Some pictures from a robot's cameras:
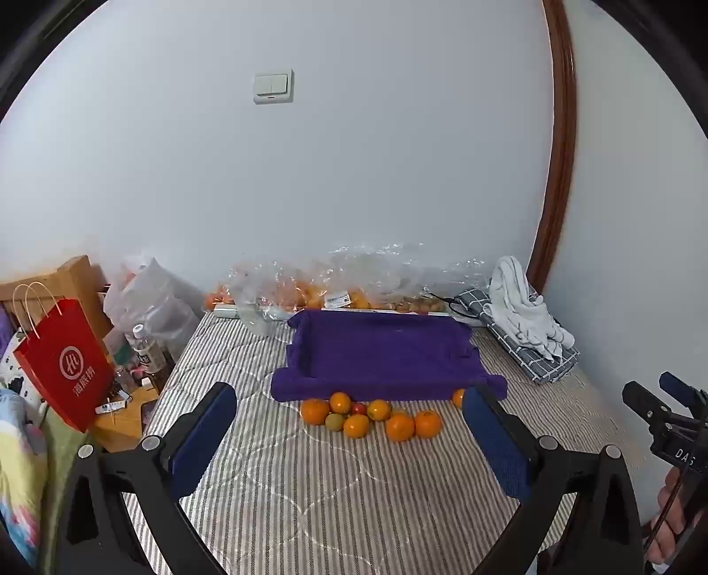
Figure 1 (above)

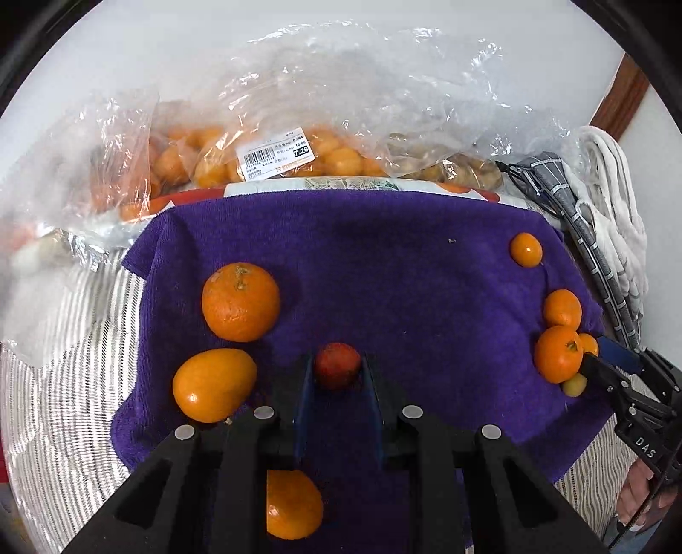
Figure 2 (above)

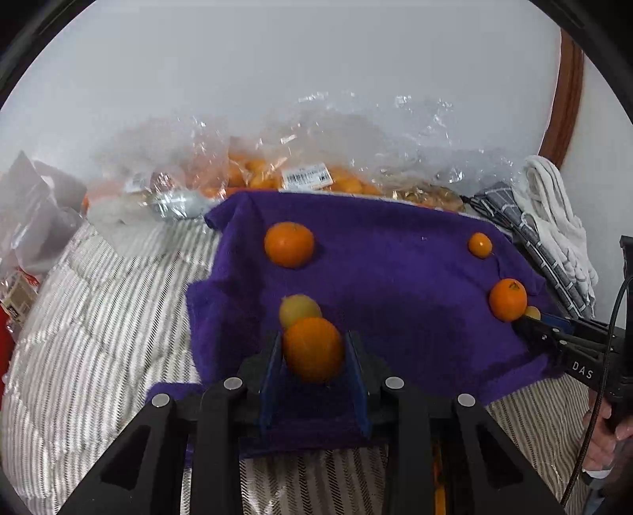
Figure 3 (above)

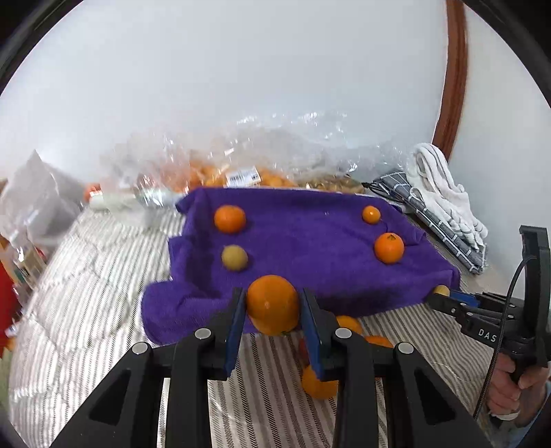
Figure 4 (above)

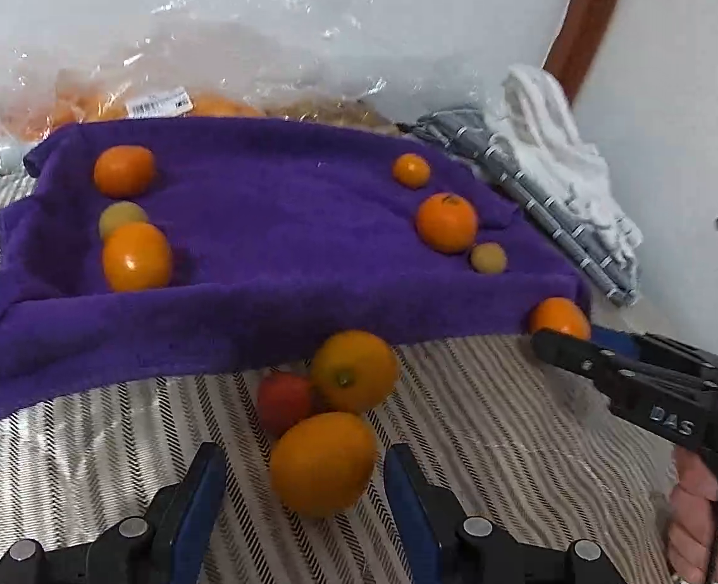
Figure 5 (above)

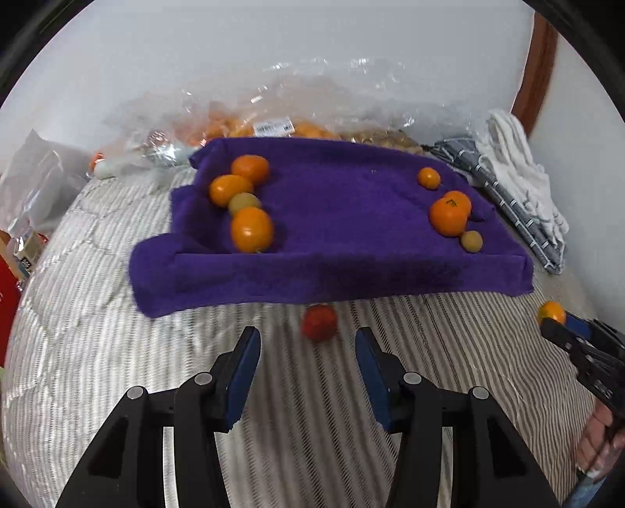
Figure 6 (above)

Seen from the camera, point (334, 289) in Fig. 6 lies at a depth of 0.156 m.
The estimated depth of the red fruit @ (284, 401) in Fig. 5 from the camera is 0.125 m.
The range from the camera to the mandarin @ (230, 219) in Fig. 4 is 0.254 m.
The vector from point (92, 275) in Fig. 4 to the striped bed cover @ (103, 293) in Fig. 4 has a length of 0.038 m.
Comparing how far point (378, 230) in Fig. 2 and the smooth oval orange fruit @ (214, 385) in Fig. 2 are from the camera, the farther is point (378, 230) in Fig. 2.
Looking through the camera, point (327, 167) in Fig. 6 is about 0.282 m away.
